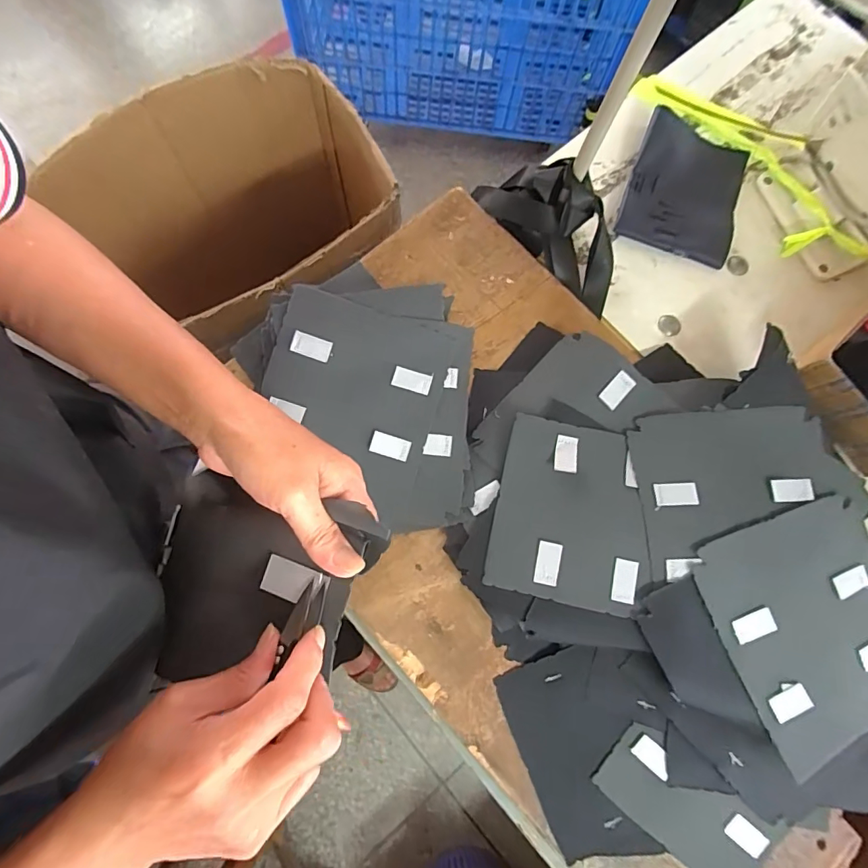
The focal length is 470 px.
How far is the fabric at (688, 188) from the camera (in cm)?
52.9
